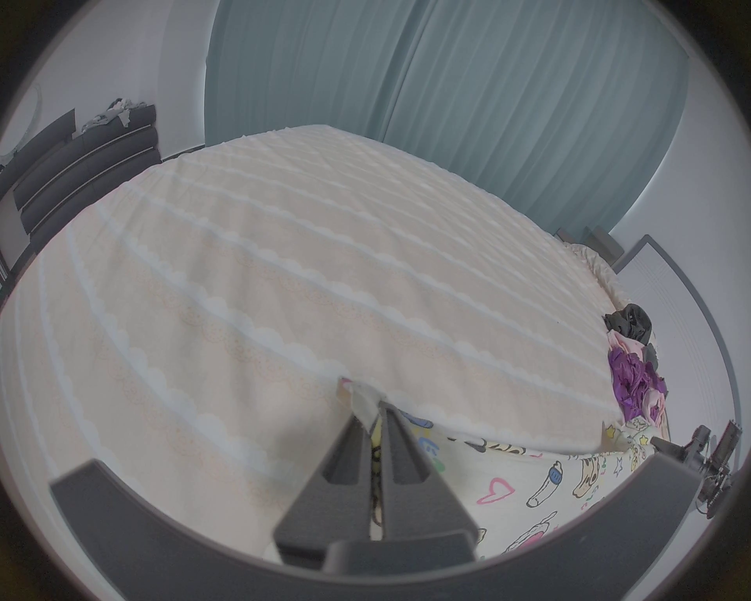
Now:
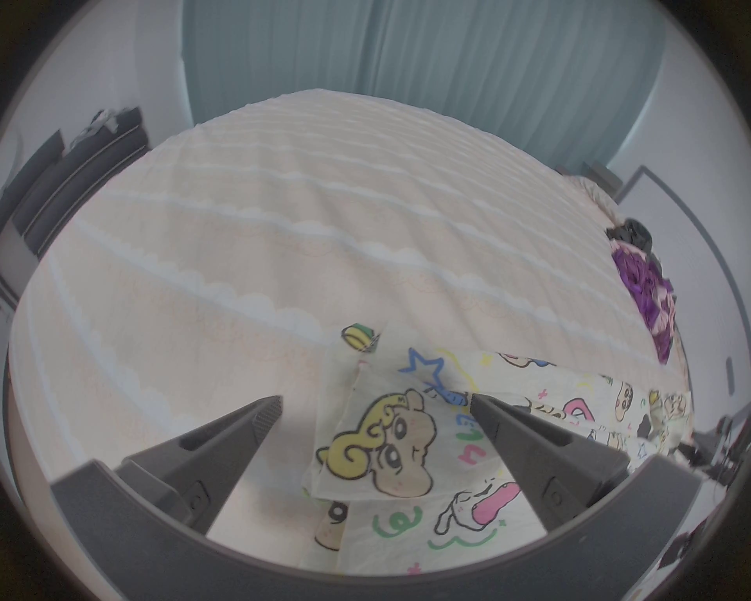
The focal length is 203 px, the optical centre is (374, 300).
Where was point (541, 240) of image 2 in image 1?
[531, 391]
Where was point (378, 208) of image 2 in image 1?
[308, 395]
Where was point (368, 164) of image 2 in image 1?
[324, 284]
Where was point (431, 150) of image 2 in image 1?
[421, 241]
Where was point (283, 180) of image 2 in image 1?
[202, 318]
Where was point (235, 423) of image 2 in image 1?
on the gripper
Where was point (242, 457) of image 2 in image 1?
on the gripper
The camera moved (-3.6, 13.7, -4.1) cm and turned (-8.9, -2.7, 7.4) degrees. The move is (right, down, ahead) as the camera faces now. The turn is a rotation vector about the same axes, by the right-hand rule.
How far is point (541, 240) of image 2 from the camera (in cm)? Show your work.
Match in image 1: (531, 391)
Lens distortion: too large to triangulate
Estimated depth ≈ 23.0 cm
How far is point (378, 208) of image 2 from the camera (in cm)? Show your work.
Match in image 1: (308, 395)
Lens distortion: too large to triangulate
Estimated depth ≈ 18.1 cm
